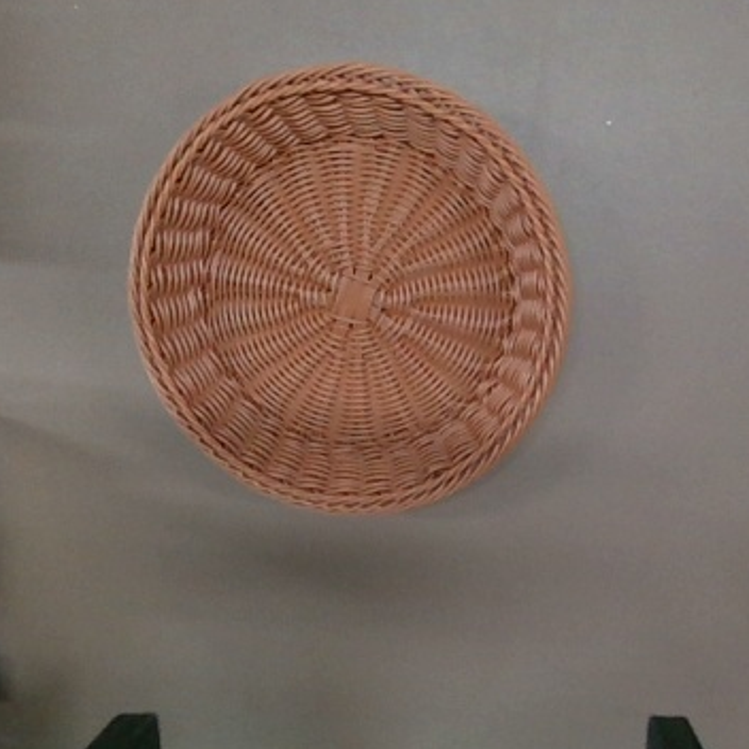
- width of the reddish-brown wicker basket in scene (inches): 11.3
